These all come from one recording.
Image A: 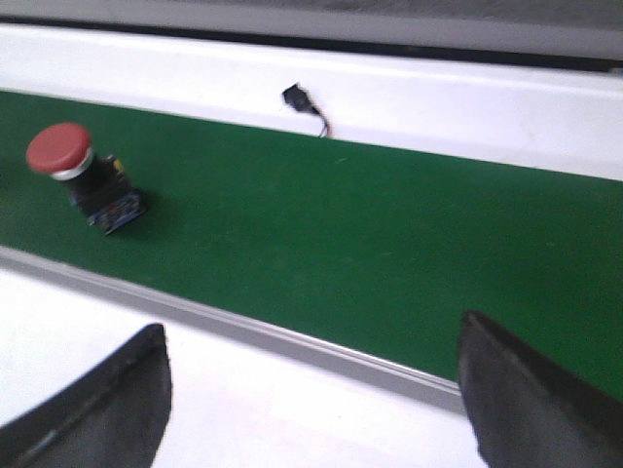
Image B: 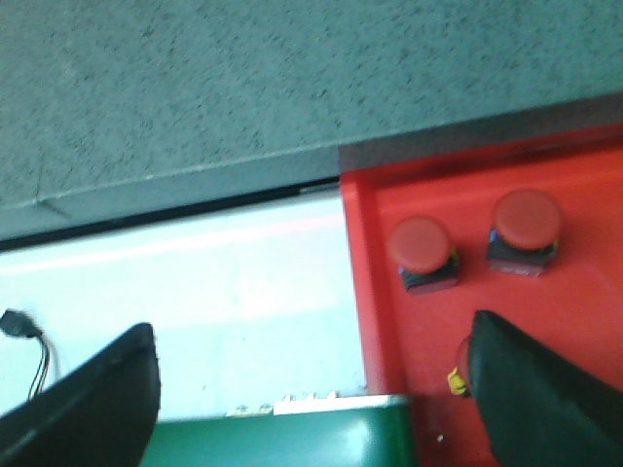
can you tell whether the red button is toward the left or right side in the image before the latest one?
Left.
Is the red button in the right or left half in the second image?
Right.
